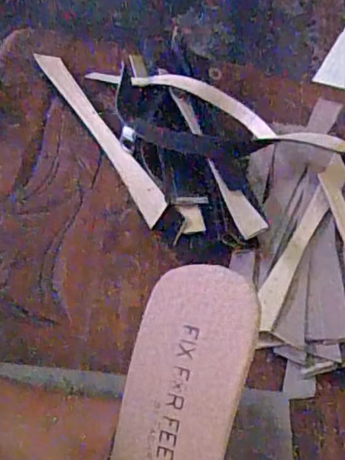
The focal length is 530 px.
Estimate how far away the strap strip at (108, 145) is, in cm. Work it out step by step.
Endpoints: (45, 54), (159, 220)
Actual span: about 16.3 cm
Span in pixels = sqrt((159 - 45)^2 + (220 - 54)^2) = 201 px
Depth = focal length * actual span / span in pixels = 530 * 16.3 / 201 = 43.0 cm
